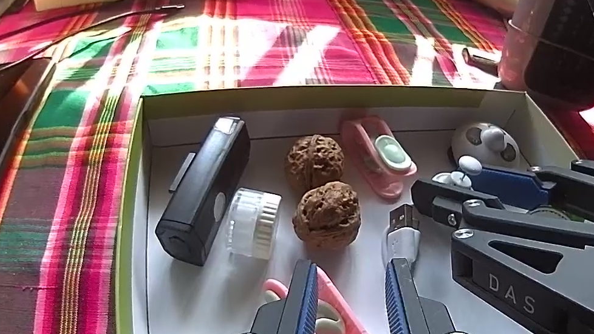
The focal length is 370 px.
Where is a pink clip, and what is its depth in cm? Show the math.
Pixel: (358, 133)
Opposite edges: (352, 119), (403, 189)
Span in the image = sqrt((403 - 352)**2 + (189 - 119)**2) = 87 px
Real span ~ 4.6 cm
Depth = focal length * real span / span in the image = 370 * 4.6 / 87 = 19.6 cm
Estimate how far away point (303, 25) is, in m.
0.306
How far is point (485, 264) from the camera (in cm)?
11.0
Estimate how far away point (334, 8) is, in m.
0.345
